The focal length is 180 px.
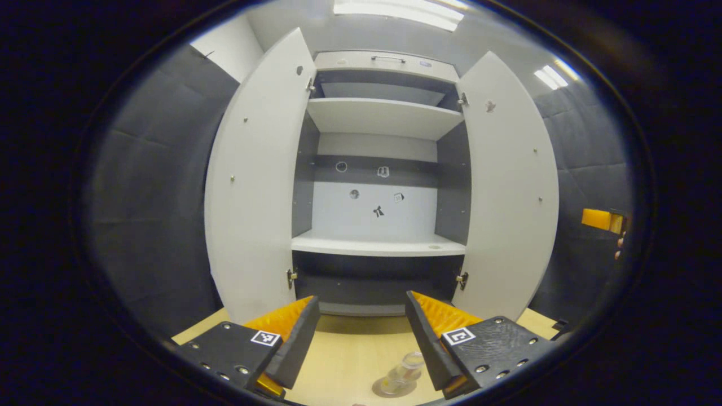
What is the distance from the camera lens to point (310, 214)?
67.0 centimetres

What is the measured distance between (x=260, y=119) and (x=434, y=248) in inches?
20.67

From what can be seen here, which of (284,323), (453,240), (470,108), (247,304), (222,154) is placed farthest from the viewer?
(453,240)

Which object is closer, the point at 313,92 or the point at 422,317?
the point at 422,317

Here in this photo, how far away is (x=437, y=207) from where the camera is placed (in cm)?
68.6

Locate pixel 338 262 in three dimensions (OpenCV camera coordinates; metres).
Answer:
(-0.087, 0.253, 0.672)

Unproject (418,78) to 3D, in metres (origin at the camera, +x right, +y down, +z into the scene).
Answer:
(0.201, -0.495, 0.448)

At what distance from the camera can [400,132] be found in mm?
645

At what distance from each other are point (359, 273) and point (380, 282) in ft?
0.32

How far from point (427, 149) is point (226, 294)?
82.1cm

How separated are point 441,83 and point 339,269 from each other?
88.5 cm

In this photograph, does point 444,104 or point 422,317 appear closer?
point 422,317

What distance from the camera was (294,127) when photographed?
385 mm

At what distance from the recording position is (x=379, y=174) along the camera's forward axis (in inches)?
27.73

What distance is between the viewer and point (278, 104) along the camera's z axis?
10.98 inches

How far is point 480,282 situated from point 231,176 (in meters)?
0.54

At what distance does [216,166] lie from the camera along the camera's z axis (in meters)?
0.17

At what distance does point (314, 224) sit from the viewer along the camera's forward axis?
69.9 cm

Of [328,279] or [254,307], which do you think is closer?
[254,307]

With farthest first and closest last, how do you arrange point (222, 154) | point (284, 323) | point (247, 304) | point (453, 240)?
point (453, 240) → point (247, 304) → point (222, 154) → point (284, 323)

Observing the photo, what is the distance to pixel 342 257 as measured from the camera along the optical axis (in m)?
0.67

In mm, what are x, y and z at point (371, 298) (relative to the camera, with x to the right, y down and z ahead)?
(34, 326, 490)

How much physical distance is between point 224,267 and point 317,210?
52.5cm
